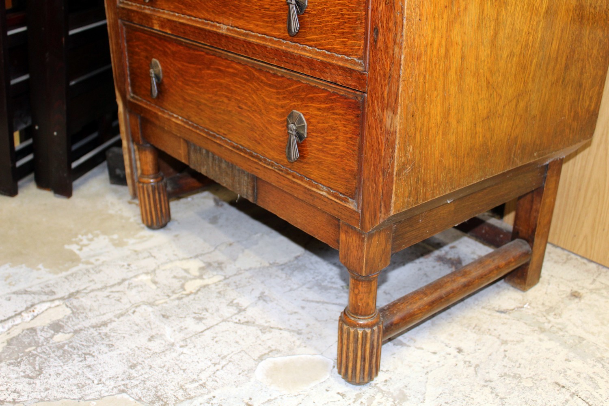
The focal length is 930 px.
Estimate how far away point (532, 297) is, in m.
1.728
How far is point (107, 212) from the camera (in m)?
2.045
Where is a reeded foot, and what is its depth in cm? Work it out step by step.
Location: (359, 347)
Opposite edges: (358, 384), (360, 318)
Size in pixels = sqrt((360 - 358)^2 + (384 - 318)^2) = 66 px
Real size: about 10.4 cm
Distance = focal length * real size / size in pixels = 930 * 10.4 / 66 = 146.5 cm
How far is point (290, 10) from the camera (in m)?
1.322
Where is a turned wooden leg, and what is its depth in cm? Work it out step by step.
Location: (361, 303)
Opposite edges: (357, 384), (367, 233)
Size in pixels = sqrt((367 - 357)^2 + (384 - 233)^2) = 151 px
Real size: about 23.6 cm
Distance = focal length * real size / size in pixels = 930 * 23.6 / 151 = 145.4 cm
